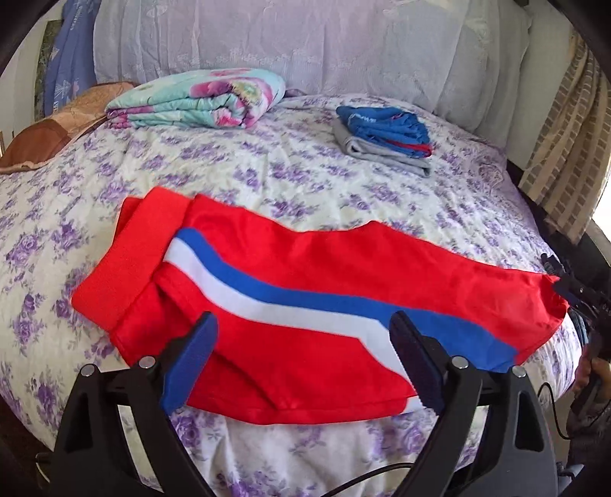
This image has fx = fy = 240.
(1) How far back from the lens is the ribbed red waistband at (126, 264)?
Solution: 107 millimetres
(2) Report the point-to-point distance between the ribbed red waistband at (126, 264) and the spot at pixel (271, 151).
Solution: 336 millimetres
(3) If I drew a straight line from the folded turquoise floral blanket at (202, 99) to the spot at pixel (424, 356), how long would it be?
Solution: 569 millimetres
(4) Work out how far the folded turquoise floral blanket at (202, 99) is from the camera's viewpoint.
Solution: 408 millimetres
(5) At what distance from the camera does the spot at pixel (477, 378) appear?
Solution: 54 millimetres
